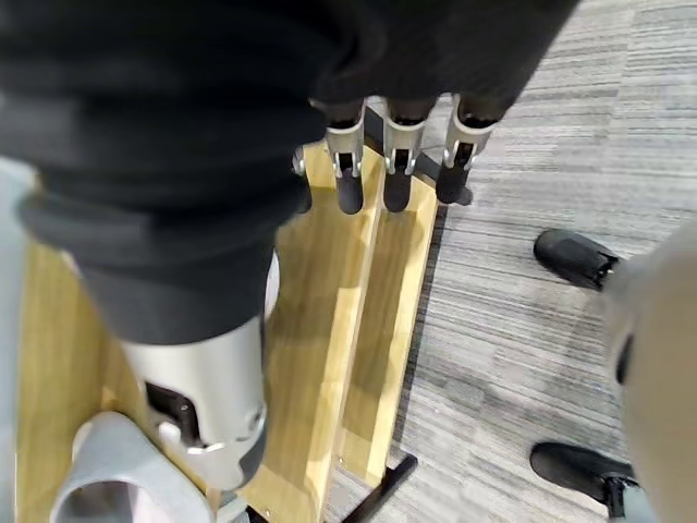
distance camera to pixel (445, 426) (cm) = 64
pixel (308, 406) camera distance (cm) = 45
measured distance pixel (418, 495) to pixel (308, 406) (cm) = 39
